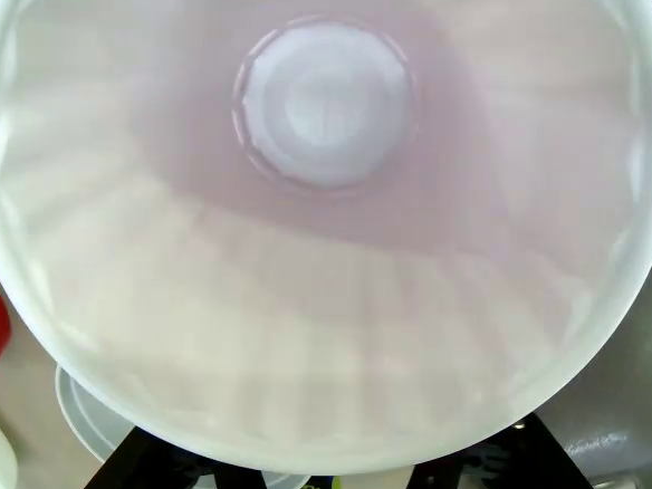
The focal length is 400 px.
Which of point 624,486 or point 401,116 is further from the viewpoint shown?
point 624,486

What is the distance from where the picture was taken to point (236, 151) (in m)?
0.136

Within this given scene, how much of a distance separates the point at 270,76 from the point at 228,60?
0.63 inches

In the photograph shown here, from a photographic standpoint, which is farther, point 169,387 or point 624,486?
point 624,486

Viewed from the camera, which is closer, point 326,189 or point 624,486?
point 326,189

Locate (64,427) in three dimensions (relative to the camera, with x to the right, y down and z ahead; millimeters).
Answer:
(-184, 127, 220)

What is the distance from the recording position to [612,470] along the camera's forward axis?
0.228 metres

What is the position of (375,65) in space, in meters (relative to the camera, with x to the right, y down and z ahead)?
(0.017, -0.062, 0.130)

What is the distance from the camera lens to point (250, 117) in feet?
0.449

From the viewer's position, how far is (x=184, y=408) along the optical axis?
0.060m

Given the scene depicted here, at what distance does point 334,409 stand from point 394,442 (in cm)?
1.2

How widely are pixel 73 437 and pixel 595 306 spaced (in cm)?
30.8

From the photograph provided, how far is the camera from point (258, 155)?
0.464 feet

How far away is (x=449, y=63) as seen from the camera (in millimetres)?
124

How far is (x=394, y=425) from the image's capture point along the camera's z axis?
61 mm

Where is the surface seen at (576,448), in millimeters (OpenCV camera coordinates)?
(169, 137, 210)

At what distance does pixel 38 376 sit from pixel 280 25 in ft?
0.798

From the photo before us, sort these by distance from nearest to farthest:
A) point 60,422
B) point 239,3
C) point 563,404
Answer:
point 239,3 < point 563,404 < point 60,422

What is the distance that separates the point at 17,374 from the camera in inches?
7.97

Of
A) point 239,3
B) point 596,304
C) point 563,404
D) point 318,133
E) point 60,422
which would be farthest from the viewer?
point 60,422

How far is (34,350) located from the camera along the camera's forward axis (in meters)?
0.191

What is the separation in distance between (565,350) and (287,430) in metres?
0.046

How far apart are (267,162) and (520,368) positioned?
0.367 ft
